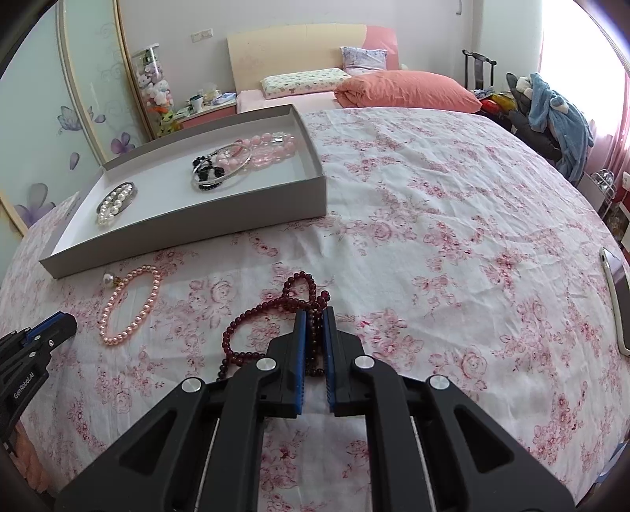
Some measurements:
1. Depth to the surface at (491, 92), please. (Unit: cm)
138.0
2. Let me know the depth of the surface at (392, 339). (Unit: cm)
11.9
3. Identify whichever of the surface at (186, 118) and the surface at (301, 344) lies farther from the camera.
surface at (186, 118)
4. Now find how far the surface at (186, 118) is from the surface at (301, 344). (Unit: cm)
200.7
